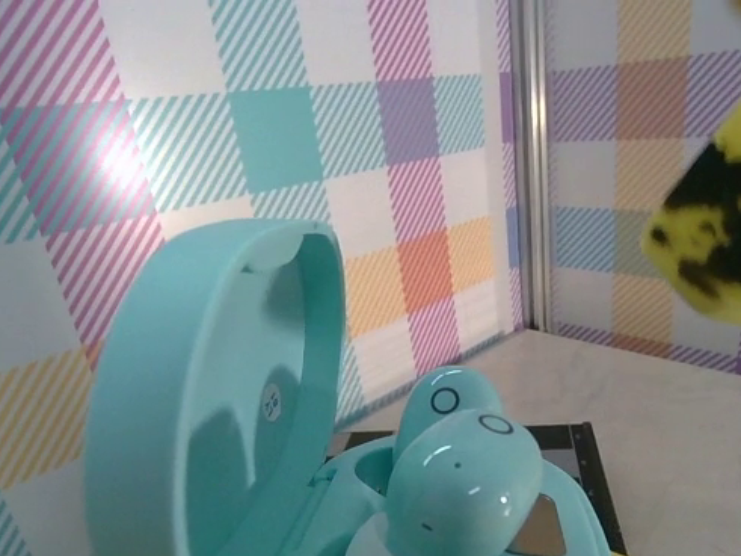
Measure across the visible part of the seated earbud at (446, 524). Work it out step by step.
True size ≈ 1.3 cm
Endpoints: (388, 491), (499, 555)
Size in pixels = √((499 − 388)² + (555 − 491)²) = 128 px
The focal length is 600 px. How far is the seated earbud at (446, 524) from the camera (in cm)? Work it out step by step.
Depth = focal length × true size ÷ size in pixels = 600 × 1.3 ÷ 128 = 6.1 cm
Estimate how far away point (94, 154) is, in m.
0.45
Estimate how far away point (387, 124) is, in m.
0.66
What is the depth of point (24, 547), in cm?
46.7
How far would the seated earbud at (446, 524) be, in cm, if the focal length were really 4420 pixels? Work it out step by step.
Depth = focal length × true size ÷ size in pixels = 4420 × 1.3 ÷ 128 = 44.9 cm
